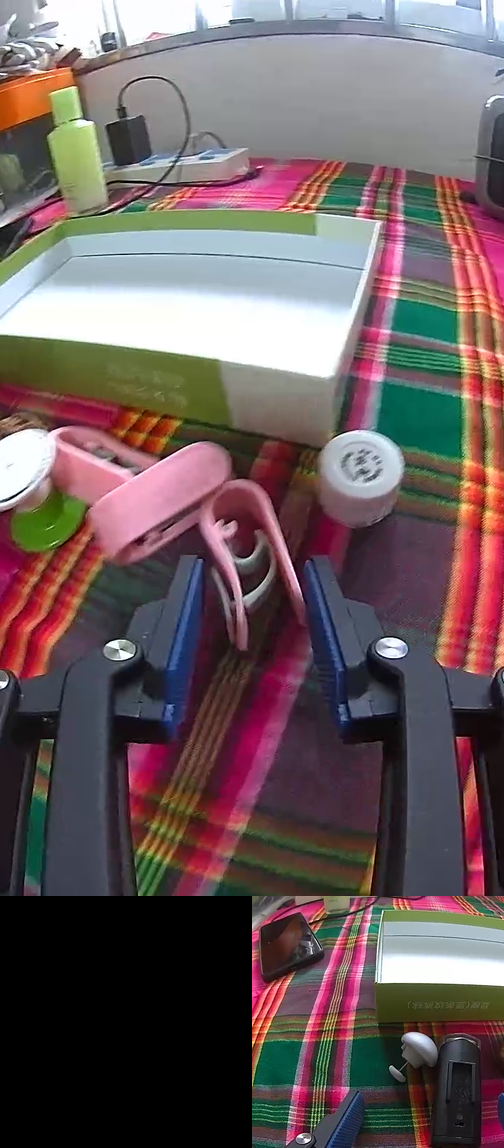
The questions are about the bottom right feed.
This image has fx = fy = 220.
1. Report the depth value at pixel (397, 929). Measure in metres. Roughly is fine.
0.25 m
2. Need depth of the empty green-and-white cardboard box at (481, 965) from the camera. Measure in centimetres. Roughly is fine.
21 cm
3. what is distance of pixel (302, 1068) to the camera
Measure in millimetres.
144 mm
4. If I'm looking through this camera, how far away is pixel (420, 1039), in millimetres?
123 mm
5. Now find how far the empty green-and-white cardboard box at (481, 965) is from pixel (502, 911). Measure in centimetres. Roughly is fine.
27 cm
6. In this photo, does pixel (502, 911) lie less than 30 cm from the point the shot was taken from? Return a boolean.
False
